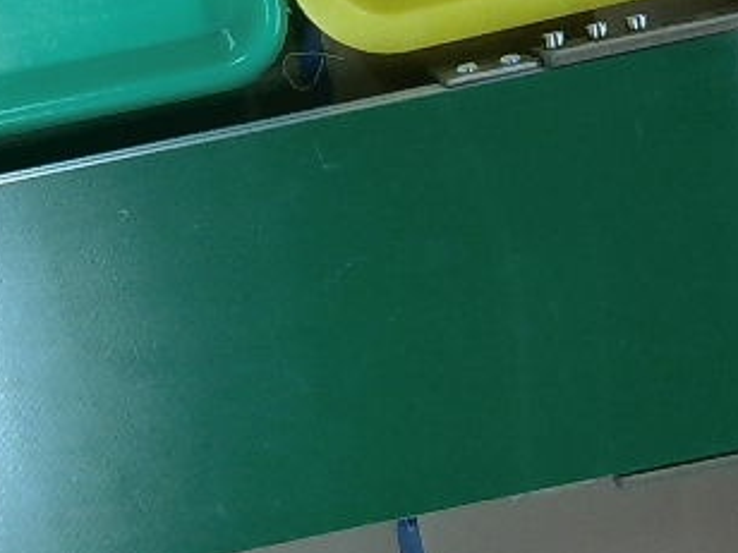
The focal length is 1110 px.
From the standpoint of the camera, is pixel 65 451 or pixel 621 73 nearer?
pixel 621 73

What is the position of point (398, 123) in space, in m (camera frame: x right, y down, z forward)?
(0.010, -0.051, 0.366)

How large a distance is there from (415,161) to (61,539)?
184 millimetres

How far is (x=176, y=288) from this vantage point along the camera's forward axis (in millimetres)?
380

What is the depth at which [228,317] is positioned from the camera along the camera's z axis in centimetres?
38.3

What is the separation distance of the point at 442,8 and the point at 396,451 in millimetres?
160

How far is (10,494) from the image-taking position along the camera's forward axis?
15.64 inches

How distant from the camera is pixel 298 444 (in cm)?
39.6

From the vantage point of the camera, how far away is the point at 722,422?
399mm

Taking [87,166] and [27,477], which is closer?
[87,166]

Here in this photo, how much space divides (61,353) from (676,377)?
0.214 m

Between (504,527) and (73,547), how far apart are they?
185 millimetres

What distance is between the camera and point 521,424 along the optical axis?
0.397 metres

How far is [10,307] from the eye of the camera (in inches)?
14.95

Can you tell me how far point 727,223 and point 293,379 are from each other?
0.520 feet

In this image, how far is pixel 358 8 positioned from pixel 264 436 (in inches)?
6.15

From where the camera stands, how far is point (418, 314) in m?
0.385

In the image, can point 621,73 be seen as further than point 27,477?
No

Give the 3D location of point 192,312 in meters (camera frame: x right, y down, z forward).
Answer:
(-0.060, 0.012, 0.382)

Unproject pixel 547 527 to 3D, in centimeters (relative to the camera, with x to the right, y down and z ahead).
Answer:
(7.7, 10.8, 48.9)

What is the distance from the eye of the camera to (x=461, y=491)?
1.324ft
